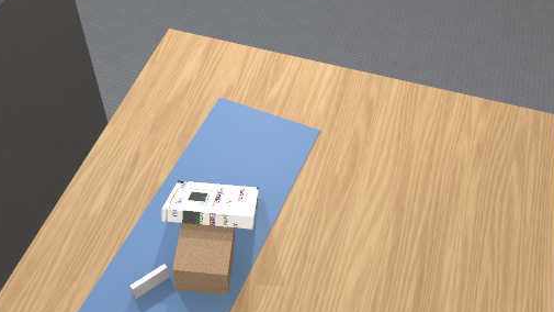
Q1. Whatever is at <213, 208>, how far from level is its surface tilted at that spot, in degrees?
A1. 33

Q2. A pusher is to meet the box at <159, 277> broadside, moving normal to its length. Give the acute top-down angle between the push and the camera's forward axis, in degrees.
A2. 39

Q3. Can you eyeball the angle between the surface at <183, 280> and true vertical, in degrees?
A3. 0

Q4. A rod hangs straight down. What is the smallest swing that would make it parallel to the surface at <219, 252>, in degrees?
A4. 90

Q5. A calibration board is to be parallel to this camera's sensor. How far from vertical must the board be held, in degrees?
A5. 51

